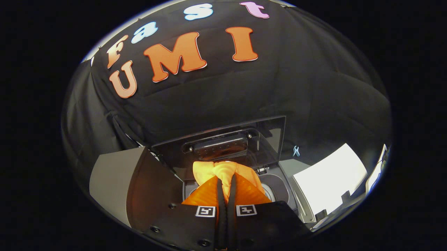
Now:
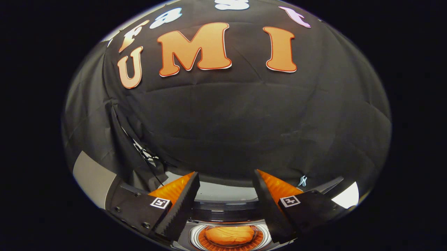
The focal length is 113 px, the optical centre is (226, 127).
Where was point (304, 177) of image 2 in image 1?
[296, 147]
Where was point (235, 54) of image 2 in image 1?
[207, 55]
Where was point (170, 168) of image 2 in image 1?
[175, 163]
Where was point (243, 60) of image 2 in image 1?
[215, 59]
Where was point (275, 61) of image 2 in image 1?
[239, 54]
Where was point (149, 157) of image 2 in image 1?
[155, 156]
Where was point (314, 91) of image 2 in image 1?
[278, 70]
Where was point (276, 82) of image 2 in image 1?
[244, 70]
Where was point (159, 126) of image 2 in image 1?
[159, 123]
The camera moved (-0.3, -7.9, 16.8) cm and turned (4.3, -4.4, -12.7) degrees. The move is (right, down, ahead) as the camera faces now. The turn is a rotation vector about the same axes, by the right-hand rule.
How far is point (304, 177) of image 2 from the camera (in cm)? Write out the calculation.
Same point in image 1: (296, 147)
Lens distortion: too large to triangulate
Depth: about 82.1 cm
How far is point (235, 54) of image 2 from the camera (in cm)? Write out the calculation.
Same point in image 1: (207, 55)
Lens distortion: too large to triangulate
Depth: about 41.1 cm
